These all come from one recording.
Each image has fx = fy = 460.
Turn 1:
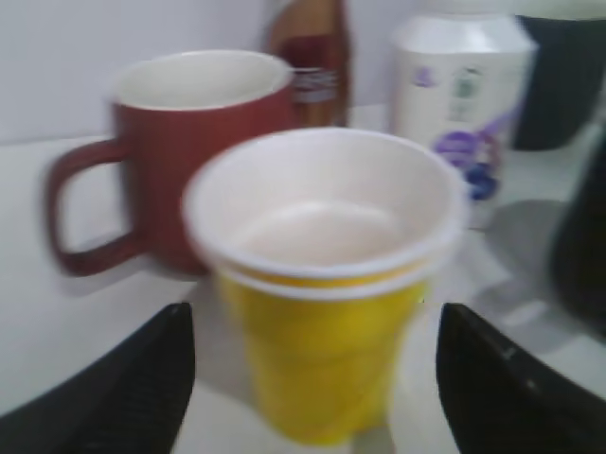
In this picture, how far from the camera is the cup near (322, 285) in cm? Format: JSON {"value_cm": 10.1}
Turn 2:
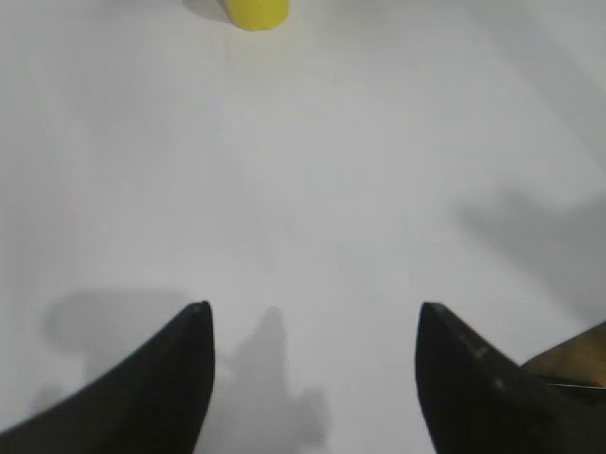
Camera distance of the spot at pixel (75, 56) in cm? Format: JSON {"value_cm": 36.0}
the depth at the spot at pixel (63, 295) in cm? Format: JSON {"value_cm": 27.6}
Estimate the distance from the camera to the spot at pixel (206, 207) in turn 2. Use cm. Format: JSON {"value_cm": 29.8}
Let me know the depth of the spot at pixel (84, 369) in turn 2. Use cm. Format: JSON {"value_cm": 25.7}
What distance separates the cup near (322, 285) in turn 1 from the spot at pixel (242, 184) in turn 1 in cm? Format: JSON {"value_cm": 5.3}
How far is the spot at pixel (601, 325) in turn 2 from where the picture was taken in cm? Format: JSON {"value_cm": 25.6}
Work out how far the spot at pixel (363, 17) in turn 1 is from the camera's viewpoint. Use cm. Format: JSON {"value_cm": 37.2}
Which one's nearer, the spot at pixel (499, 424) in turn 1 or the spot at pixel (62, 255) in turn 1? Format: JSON {"value": "spot at pixel (499, 424) in turn 1"}
